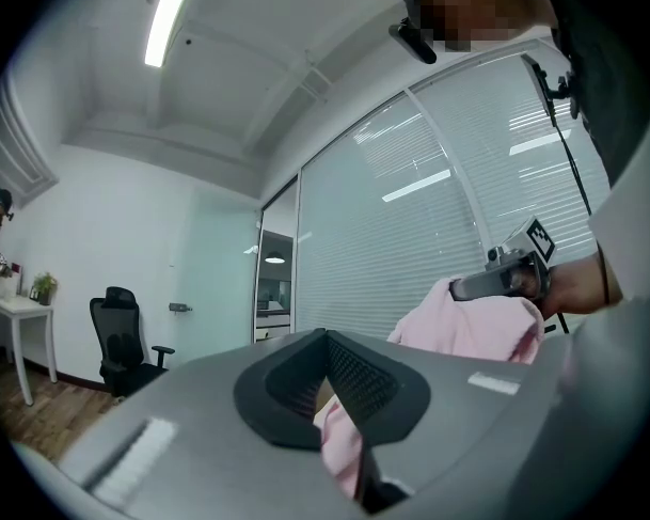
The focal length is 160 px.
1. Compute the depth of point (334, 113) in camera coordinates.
Approximately 1230 mm.
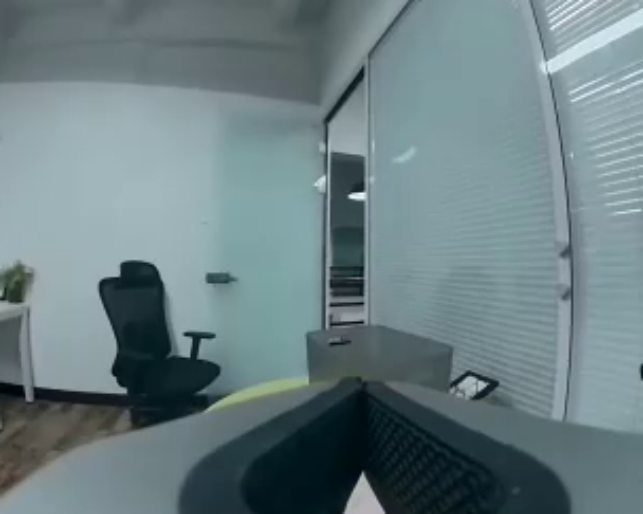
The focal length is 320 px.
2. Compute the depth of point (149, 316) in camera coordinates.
Approximately 2093 mm.
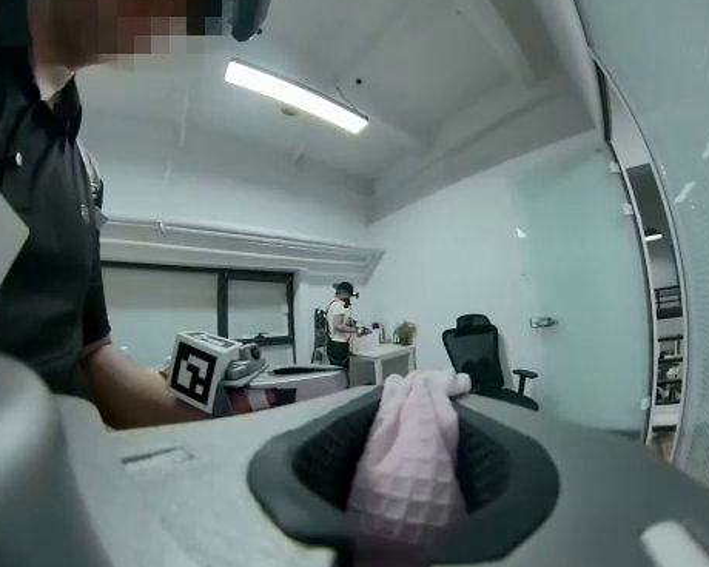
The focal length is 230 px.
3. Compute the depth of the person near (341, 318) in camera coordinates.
Approximately 2659 mm.
